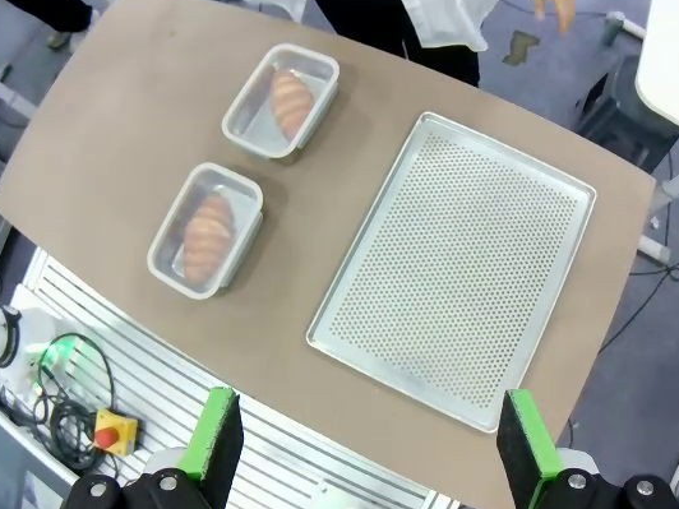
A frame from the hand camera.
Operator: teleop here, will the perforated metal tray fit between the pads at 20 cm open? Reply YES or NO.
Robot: NO.
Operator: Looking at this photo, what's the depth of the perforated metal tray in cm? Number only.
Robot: 67
